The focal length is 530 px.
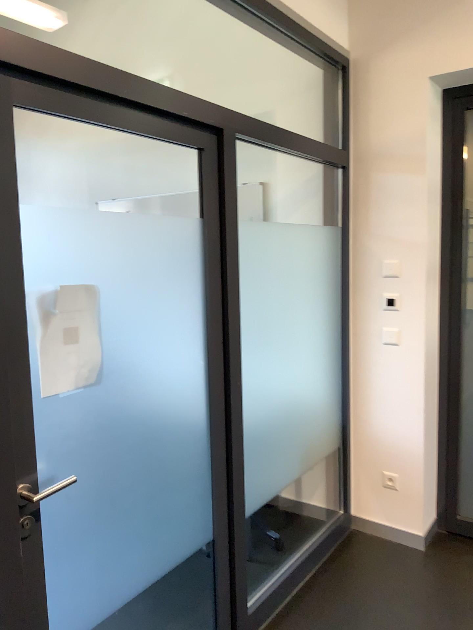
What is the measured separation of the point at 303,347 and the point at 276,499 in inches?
42.2

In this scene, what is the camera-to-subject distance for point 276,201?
3168 mm

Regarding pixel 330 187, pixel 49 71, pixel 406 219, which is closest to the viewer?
pixel 49 71

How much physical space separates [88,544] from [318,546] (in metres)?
1.55

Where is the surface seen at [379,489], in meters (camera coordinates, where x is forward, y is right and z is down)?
(2.93, 0.80, 1.01)

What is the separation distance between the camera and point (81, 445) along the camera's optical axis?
1.49m

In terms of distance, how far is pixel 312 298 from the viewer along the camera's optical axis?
113 inches

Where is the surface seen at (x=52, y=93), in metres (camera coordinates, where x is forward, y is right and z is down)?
(1.35, -0.47, -0.55)

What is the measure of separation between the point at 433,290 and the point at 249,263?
1187mm

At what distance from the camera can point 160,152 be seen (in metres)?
3.62

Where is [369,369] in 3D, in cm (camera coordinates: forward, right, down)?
(291, 74, 34)

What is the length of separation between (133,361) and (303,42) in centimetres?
198

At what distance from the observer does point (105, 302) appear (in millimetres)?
1550

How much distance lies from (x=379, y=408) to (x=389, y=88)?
5.55 ft

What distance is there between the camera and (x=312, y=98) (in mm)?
2957

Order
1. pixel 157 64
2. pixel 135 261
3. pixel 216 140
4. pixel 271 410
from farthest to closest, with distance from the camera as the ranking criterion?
pixel 157 64, pixel 271 410, pixel 216 140, pixel 135 261

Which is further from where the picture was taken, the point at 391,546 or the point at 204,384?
the point at 391,546

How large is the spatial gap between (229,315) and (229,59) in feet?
6.63

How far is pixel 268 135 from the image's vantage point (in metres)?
2.13

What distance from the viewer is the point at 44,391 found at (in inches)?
54.4

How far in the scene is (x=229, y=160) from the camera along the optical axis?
6.41ft

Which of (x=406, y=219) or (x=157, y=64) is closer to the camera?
(x=406, y=219)

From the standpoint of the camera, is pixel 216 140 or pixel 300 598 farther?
pixel 300 598
